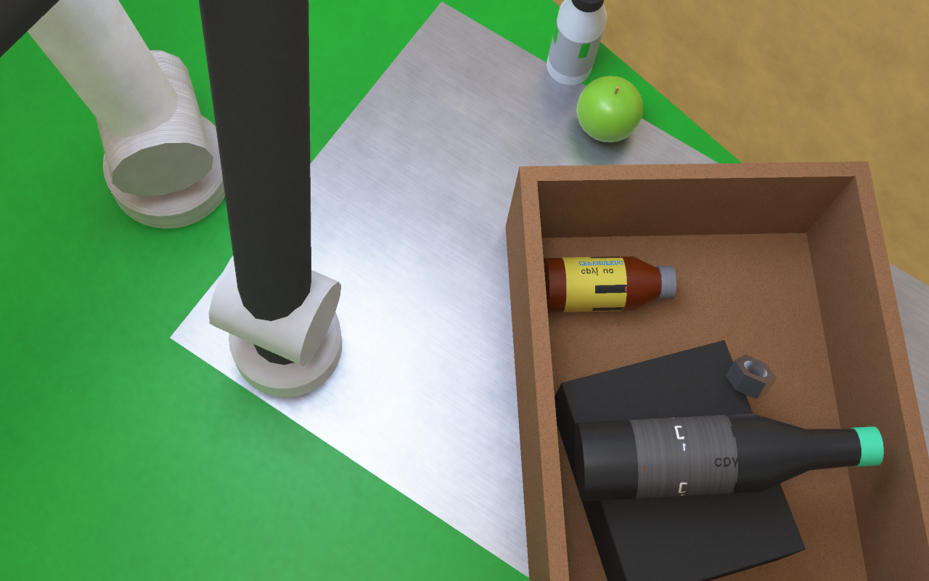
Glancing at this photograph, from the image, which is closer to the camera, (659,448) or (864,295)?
(659,448)

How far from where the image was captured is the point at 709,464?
808 millimetres

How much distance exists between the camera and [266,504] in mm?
907

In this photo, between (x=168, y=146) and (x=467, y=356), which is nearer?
(x=168, y=146)

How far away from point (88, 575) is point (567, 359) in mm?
441

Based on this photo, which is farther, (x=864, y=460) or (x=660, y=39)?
(x=660, y=39)

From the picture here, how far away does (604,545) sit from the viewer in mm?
878

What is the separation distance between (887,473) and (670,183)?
0.294 metres

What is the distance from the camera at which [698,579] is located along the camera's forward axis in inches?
32.95

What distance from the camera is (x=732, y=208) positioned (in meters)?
0.968

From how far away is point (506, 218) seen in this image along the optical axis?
1016mm

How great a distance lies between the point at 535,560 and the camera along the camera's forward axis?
854 millimetres

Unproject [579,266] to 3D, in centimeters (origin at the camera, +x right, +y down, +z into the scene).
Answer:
(10.1, -2.1, 94.8)

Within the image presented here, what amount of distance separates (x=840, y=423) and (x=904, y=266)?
2.037 ft

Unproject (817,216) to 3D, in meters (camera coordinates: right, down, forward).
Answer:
(0.324, -0.068, 0.992)

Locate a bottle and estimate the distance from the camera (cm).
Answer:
(604, 283), 94.4 cm

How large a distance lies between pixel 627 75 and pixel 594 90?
87 mm

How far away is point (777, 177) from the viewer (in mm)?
913
